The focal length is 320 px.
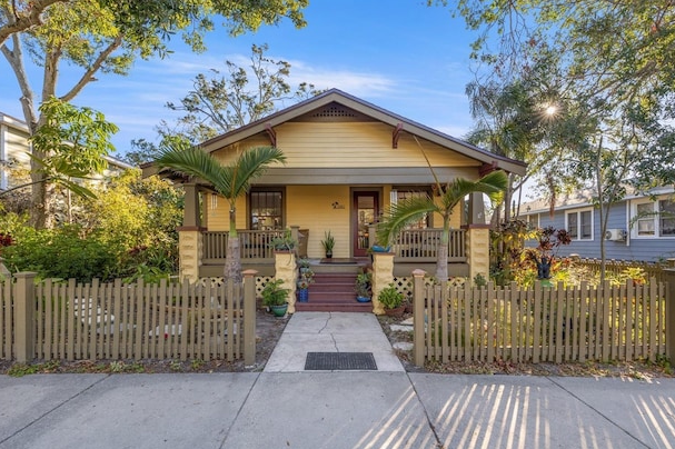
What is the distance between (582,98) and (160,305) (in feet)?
32.8

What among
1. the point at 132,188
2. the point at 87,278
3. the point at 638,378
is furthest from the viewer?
the point at 132,188

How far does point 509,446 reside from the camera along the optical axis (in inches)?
110

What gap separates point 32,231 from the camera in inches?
356

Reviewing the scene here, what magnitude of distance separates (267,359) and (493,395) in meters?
3.02

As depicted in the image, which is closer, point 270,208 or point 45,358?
point 45,358

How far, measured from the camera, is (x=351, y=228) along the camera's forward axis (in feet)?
36.6

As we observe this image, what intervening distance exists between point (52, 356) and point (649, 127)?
431 inches

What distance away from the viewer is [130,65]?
46.9 feet

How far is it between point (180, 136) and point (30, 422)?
21132 mm

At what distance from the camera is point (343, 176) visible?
873cm

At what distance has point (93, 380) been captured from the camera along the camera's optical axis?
404 cm

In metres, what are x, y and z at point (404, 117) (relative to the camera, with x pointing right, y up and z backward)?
(1.75, 2.81, -8.50)

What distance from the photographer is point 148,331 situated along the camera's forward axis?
183 inches

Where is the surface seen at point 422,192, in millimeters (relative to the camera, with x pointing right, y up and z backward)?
(2822, 1054, -10791)

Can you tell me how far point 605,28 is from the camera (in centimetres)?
734

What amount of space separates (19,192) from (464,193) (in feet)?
52.7

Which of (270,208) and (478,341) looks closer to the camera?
(478,341)

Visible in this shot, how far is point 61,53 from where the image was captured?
1231 cm

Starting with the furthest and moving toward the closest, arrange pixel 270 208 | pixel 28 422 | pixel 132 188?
1. pixel 132 188
2. pixel 270 208
3. pixel 28 422

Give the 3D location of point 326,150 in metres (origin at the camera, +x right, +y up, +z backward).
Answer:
(-0.31, 2.05, -8.98)

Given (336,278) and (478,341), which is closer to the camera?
(478,341)

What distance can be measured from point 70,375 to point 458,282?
7.91 metres
